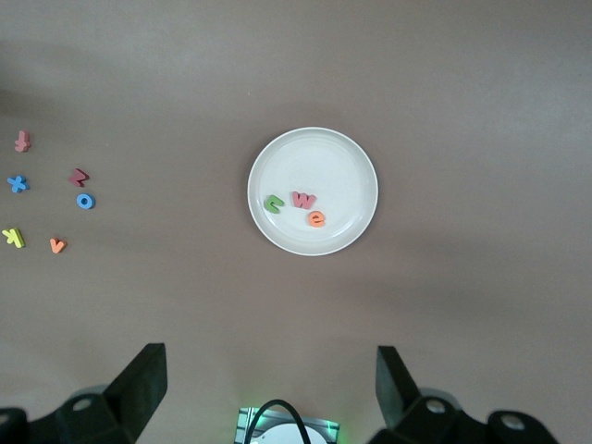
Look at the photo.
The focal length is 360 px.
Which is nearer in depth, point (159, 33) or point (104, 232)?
Should be point (159, 33).

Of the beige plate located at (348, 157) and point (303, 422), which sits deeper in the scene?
Point (303, 422), it's more distant.

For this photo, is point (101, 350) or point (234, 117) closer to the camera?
Should be point (234, 117).

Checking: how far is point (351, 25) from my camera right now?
It's 19.8 inches away.

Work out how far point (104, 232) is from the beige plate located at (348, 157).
Roughly 16.6 inches.

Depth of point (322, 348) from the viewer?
25.1 inches.

